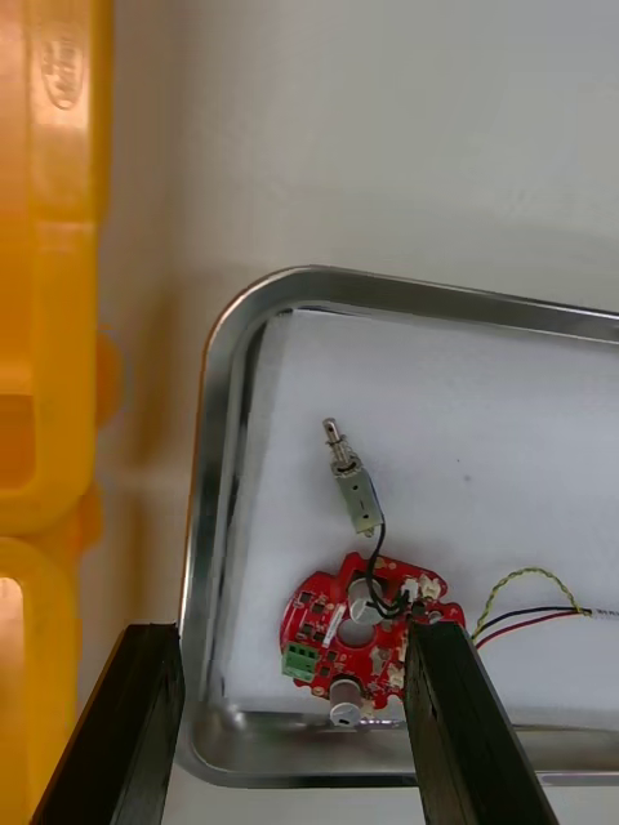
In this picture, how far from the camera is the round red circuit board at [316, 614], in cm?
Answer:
~24.7 cm
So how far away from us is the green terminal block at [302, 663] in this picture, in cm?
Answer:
~24.4 cm
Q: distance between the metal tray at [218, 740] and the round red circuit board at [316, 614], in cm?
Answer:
~8.5 cm
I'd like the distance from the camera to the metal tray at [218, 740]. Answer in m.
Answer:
~0.255 m
